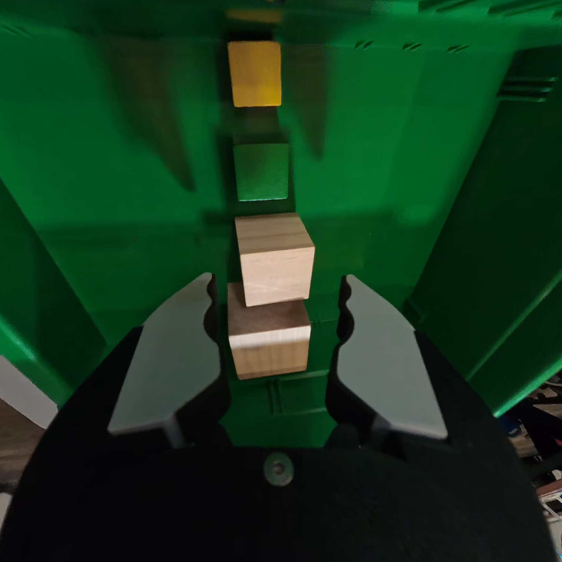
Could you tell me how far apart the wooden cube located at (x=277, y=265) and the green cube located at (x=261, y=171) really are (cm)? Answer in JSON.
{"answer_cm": 4.5}
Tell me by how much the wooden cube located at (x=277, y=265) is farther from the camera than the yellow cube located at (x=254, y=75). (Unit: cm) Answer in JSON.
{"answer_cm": 3.0}
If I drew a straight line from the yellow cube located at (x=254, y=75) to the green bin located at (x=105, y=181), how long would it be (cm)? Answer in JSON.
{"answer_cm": 9.3}
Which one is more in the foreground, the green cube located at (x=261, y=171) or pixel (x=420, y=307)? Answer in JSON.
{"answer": "green cube located at (x=261, y=171)"}
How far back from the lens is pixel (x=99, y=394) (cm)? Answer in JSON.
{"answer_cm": 6.6}
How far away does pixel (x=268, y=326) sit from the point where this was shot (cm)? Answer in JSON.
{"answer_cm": 15.7}
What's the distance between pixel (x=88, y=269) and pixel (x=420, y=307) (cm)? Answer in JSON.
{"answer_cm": 25.2}
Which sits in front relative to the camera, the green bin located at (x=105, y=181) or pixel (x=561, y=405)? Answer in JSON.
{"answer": "green bin located at (x=105, y=181)"}
